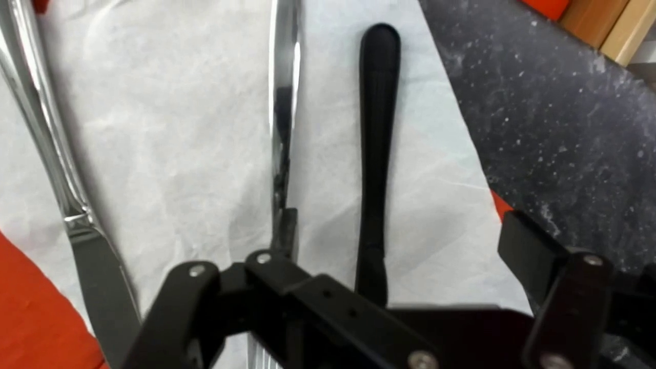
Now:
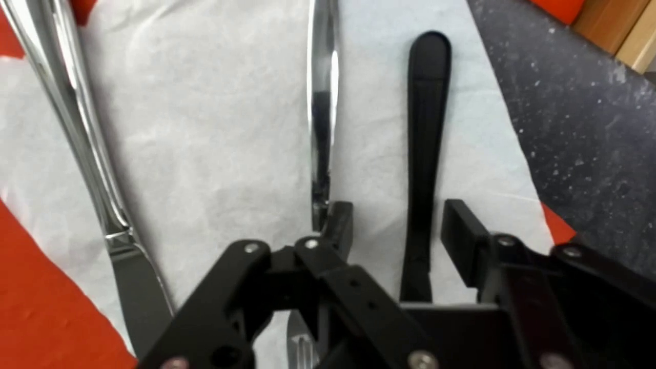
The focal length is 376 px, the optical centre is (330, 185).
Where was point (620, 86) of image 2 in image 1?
[600, 75]
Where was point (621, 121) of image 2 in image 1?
[602, 109]
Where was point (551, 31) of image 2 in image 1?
[533, 23]
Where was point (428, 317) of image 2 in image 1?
on the gripper
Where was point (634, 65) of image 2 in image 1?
[618, 57]
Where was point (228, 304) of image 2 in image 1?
on the gripper
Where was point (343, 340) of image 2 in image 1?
on the gripper
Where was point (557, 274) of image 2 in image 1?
on the gripper
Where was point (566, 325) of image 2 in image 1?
on the gripper
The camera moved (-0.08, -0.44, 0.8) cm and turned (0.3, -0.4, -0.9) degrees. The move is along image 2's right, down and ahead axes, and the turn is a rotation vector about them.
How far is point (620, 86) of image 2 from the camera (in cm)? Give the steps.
In image 1: (600, 75)
Lens distortion: small
Without the rotation = (600, 75) rotated by (-0.3, 0.4, 0.9) degrees = (605, 81)
Parallax in x = 605 - 620 = -15 px
Pixels from centre = 605 - 330 = 275 px
Depth = (focal length · move right - pixels from centre · move ahead) / parallax = (376 · (-0.08) - 275 · 0.8) / (-15) = (-30.08 - 220) / (-15) = -250.08 / (-15) = 16.7 cm
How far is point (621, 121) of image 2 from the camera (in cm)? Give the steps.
In image 1: (602, 109)
Lens distortion: small
Without the rotation = (602, 109) rotated by (-0.3, 0.4, 0.9) degrees = (607, 115)
Parallax in x = 607 - 621 = -14 px
Pixels from centre = 607 - 330 = 277 px
Depth = (focal length · move right - pixels from centre · move ahead) / parallax = (376 · (-0.08) - 277 · 0.8) / (-14) = (-30.08 - 221.6) / (-14) = -251.68 / (-14) = 18.0 cm
